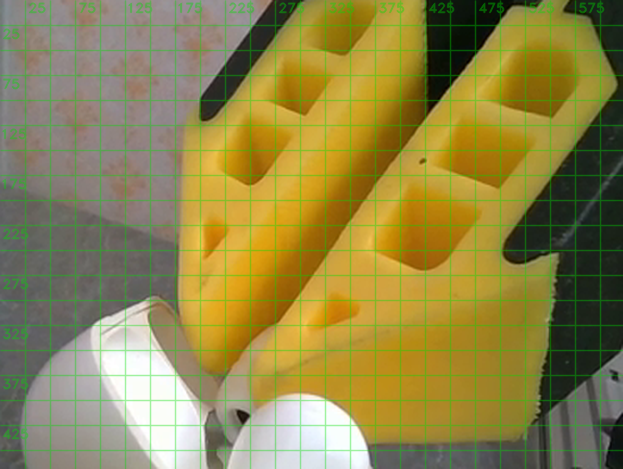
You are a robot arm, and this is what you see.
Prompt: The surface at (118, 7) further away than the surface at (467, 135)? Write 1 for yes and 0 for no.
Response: 1

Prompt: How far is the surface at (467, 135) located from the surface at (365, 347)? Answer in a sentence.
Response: The 3D distance between the surface at (467, 135) and the surface at (365, 347) comes to 3.1 centimetres.

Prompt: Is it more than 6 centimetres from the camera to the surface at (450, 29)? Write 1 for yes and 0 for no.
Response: 1

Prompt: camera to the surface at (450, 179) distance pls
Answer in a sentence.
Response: The camera sees the surface at (450, 179) at a depth of 8.3 centimetres.

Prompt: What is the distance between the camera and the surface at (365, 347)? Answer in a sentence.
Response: The range from the camera to the surface at (365, 347) is 7.7 centimetres.

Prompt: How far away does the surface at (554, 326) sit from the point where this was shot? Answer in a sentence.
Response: The picture puts the surface at (554, 326) at a depth of 8.0 centimetres.

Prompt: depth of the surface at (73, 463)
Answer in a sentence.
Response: The picture puts the surface at (73, 463) at a depth of 6.4 centimetres.

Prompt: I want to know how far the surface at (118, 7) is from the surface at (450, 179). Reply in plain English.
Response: Straight-line distance, the surface at (118, 7) to the surface at (450, 179): 74.7 centimetres.

